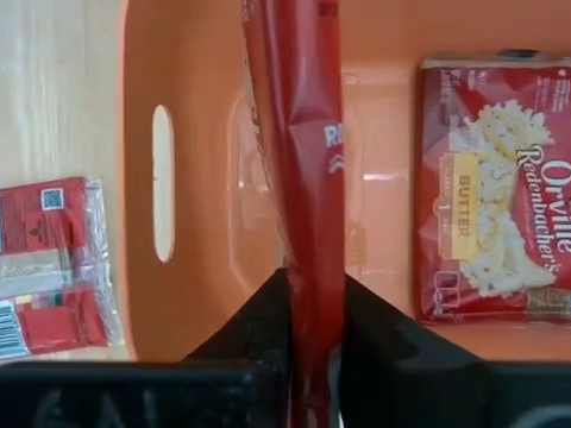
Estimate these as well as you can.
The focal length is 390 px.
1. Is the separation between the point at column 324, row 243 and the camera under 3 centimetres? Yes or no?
no
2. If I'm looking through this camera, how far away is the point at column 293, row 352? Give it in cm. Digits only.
7.5
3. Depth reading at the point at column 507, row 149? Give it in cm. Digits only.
22.1
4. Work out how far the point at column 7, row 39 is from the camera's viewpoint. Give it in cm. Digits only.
22.9
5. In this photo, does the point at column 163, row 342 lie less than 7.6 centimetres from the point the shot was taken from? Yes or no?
no
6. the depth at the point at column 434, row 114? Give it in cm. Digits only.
22.2
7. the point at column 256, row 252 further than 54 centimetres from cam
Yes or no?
no
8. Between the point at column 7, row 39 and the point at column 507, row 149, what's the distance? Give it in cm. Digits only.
30.5
